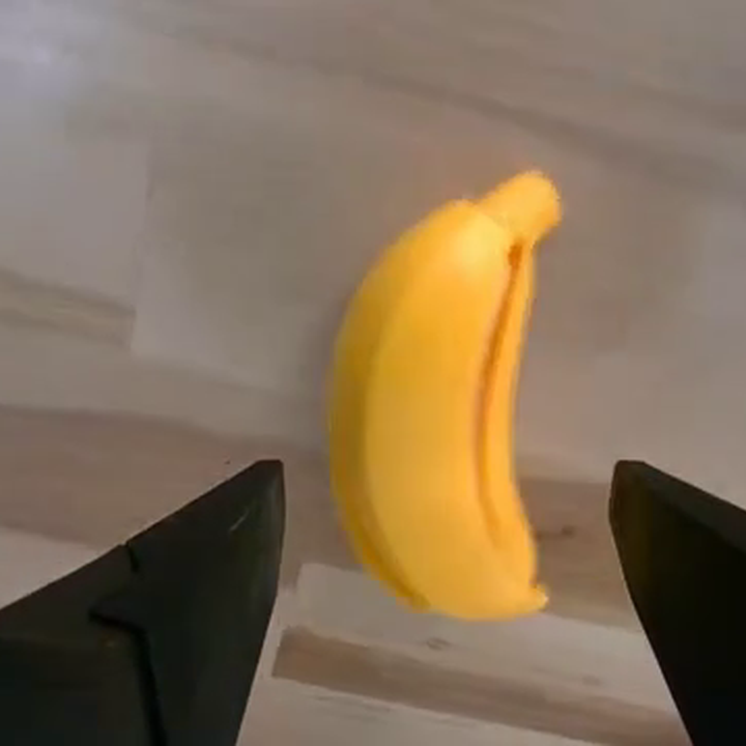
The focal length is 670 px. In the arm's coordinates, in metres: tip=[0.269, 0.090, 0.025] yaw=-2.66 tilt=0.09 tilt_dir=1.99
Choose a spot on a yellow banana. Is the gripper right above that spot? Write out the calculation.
Yellow banana: pixel (436, 417)
Going straight down, the gripper lands at: (457, 460)
Error right in the image ≈ -0.004 m
Error up in the image ≈ 0.009 m
Image right, in the arm's axes = (cos(yaw), sin(yaw)) = (cos(-2.66), sin(-2.66)) = (-0.886, -0.463)
Image up, in the arm's axes = (-sin(yaw), cos(yaw)) = (0.463, -0.886)
Move = error right × image right + error up × image up = -0.004 × (-0.886, -0.463) + 0.009 × (0.463, -0.886) = (0.008, -0.006) m
New position = tip + move = (0.269, 0.090) + (0.008, -0.006) = (0.277, 0.084) m
Length of the move = √(0.008² + (-0.006)²) = 0.010 m
Lined up (within 0.02 m)? 0.010 < 0.02, so yes
